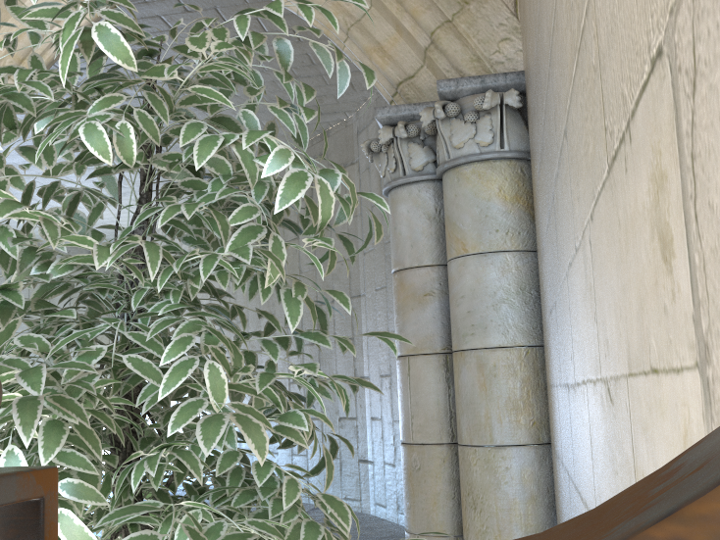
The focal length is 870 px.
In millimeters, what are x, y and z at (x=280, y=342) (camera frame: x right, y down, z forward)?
(-113, 103, 1228)

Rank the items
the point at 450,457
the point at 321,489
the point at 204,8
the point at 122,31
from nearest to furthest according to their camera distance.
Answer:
the point at 122,31
the point at 450,457
the point at 204,8
the point at 321,489

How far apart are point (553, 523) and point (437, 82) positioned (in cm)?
111

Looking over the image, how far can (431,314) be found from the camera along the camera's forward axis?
228 cm

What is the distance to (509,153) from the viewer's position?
214 cm

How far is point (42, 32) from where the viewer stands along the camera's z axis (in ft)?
4.49

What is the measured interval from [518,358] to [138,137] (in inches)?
48.9

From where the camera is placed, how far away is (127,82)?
113cm

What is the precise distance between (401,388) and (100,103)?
145cm

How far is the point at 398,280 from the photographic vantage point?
7.74ft

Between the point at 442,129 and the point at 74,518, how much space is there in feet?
5.02

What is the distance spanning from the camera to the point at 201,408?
0.89 metres

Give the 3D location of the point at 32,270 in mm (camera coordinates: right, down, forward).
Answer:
(-423, 1, 1115)

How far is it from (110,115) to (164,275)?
0.21 m

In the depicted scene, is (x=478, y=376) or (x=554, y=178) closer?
(x=554, y=178)

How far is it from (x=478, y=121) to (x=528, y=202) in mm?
235

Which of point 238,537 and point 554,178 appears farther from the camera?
point 554,178

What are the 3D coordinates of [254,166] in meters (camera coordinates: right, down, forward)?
(-0.13, -0.13, 1.10)

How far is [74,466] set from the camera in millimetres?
928

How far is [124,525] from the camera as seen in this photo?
110cm

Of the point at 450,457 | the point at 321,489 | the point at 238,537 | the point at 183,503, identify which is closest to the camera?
the point at 238,537

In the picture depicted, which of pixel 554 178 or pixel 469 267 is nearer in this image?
pixel 554 178

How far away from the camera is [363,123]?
23.6 feet
